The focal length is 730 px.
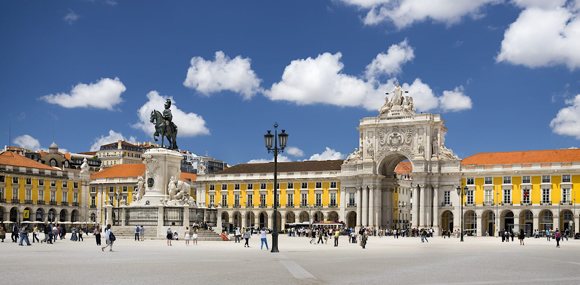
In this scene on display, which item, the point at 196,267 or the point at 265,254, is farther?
the point at 265,254

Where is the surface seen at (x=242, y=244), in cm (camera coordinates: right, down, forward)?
(-277, 594, 4259)

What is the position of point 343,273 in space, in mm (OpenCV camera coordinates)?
(1523, 3702, 20734)

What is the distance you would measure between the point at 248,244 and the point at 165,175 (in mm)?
8124

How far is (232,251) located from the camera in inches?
1313

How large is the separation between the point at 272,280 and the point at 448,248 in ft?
86.9

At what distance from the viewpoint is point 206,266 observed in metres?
22.6

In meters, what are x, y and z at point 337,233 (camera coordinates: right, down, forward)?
(2.97, 5.73, 46.16)

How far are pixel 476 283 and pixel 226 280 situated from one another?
623cm

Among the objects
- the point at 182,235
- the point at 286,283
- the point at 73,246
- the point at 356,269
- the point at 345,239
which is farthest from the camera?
the point at 345,239

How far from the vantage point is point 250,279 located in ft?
61.2

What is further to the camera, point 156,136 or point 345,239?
point 345,239

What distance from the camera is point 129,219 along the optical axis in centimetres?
4672

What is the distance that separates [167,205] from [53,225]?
19.5 meters

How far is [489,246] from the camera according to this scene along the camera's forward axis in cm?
4684

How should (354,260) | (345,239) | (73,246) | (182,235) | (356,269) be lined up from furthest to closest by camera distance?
(345,239) > (182,235) > (73,246) > (354,260) > (356,269)

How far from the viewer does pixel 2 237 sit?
139 feet

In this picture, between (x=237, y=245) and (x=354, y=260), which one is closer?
(x=354, y=260)

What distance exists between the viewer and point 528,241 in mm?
61719

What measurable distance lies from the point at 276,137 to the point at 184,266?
10.7 meters

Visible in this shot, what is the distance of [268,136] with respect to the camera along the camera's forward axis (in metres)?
31.9

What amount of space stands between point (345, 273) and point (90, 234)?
4901 cm

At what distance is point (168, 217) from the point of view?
150 ft
